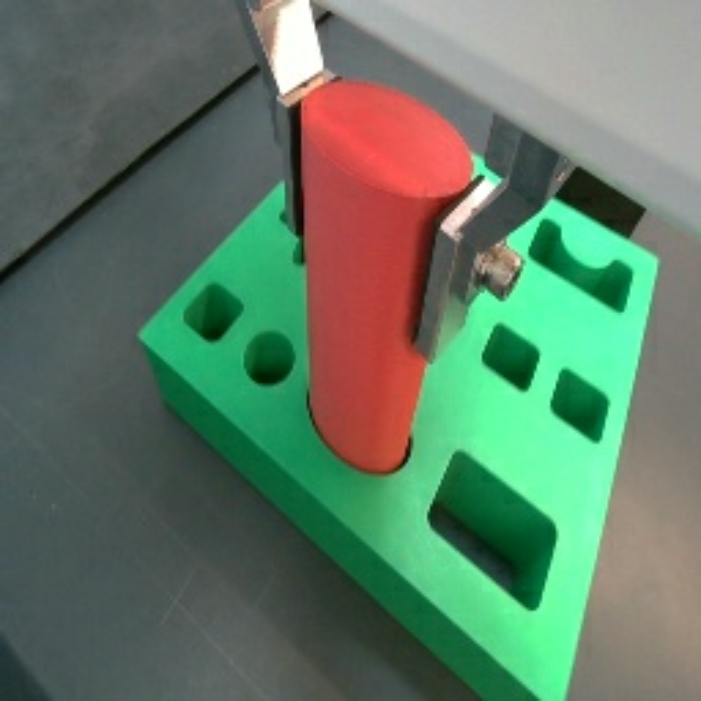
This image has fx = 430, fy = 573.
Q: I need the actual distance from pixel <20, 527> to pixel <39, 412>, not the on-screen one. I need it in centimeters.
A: approx. 5.3 cm
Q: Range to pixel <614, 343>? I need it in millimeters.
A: approx. 240 mm
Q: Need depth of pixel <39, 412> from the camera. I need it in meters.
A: approx. 0.252 m
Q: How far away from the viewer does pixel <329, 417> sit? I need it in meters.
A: approx. 0.183 m
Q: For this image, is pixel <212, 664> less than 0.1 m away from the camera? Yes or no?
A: no
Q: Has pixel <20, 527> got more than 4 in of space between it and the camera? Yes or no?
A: yes
